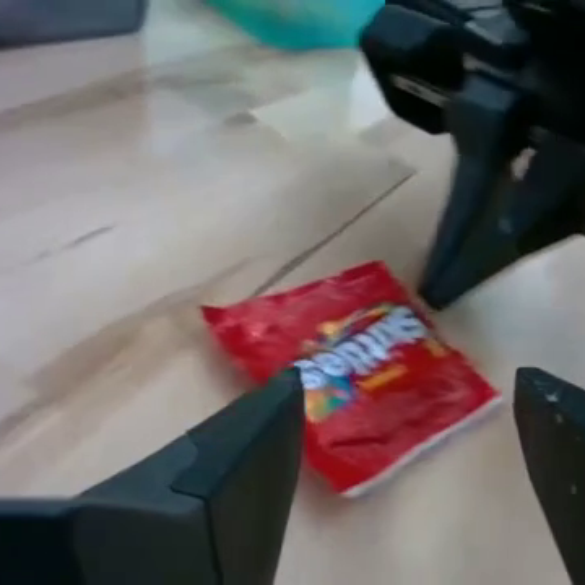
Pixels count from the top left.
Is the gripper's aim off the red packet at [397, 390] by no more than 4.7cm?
Yes

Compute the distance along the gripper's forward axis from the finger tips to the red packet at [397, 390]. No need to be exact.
I'd say 5cm.

